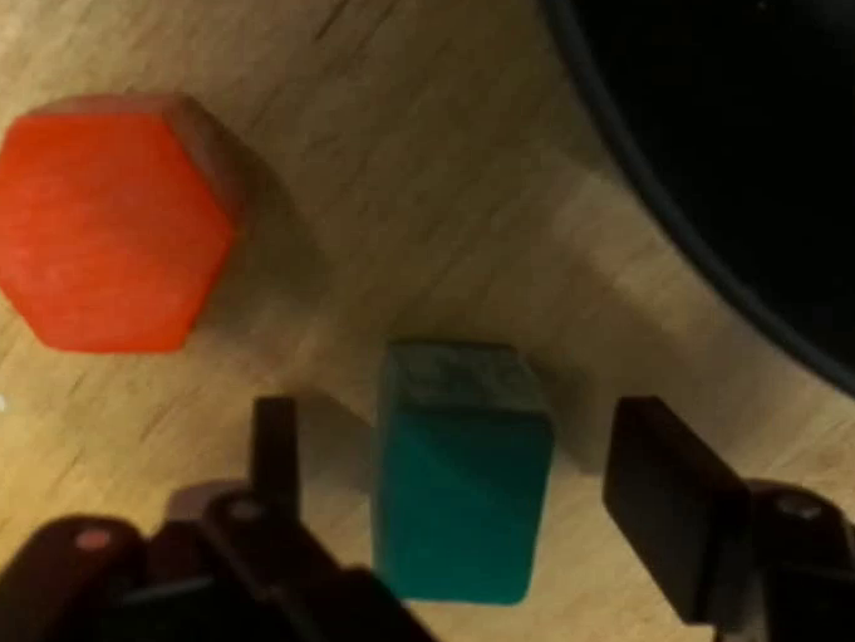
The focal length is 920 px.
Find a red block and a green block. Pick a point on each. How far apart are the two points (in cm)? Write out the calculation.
Red block: pixel (108, 210), depth: about 12.7 cm
Green block: pixel (466, 424), depth: about 13.9 cm
Gap in the image plane: about 6.0 cm
Depth gap = 13.9 - 12.7 = 1.2 cm
Distance = sqrt(gap in the image plane^2 + depth gap^2) = sqrt(6.0^2 + 1.2^2) = 6.1 cm
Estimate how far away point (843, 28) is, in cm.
13.2
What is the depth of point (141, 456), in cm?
17.7
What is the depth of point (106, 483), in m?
0.179
